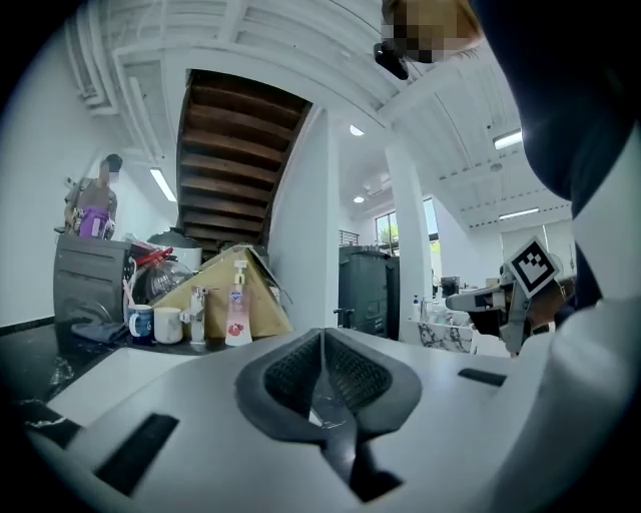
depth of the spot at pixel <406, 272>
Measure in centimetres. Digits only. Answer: 130
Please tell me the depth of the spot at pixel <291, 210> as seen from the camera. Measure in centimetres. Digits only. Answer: 159
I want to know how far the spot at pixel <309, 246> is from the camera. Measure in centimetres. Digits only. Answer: 112
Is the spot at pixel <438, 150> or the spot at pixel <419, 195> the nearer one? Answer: spot at pixel <419, 195>
